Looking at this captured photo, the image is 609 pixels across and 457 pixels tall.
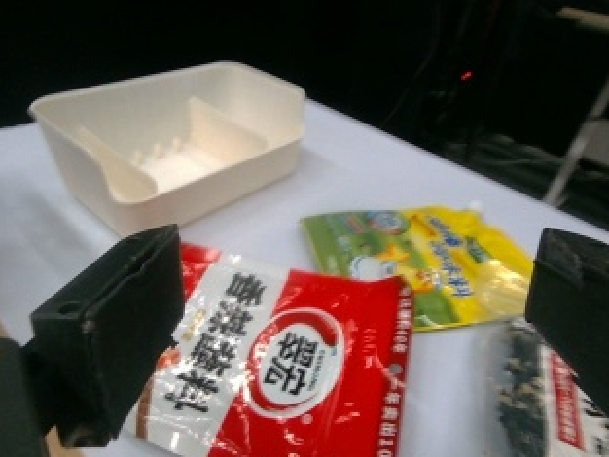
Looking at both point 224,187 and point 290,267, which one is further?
point 224,187

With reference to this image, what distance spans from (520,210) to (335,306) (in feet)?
0.95

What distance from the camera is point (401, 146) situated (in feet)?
1.91

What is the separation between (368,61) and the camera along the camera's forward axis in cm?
157.3

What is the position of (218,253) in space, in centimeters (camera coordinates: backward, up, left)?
(-34.1, -2.0, 6.9)

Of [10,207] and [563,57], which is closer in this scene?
[10,207]

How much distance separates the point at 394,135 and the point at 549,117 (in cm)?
81.6

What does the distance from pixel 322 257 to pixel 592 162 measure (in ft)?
5.32

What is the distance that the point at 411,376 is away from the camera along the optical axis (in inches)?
11.42

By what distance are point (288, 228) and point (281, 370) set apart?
164 millimetres

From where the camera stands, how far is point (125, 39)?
3.488ft

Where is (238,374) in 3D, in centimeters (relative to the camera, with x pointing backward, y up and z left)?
(-27.1, -9.4, 4.2)

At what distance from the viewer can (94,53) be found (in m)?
1.02

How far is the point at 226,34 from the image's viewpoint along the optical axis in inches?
51.98

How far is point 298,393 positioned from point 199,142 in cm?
34.2

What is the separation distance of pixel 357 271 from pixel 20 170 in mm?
369

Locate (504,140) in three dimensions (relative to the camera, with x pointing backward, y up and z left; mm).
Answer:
(-2170, 454, -1040)

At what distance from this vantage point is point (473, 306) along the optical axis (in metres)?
0.34

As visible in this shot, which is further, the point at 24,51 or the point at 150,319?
the point at 24,51

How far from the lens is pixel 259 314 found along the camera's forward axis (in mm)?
309

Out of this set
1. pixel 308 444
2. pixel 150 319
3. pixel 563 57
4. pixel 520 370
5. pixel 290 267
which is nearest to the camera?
pixel 150 319

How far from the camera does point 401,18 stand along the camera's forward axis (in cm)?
143.4

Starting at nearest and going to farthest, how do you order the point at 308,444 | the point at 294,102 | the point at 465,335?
the point at 308,444, the point at 465,335, the point at 294,102
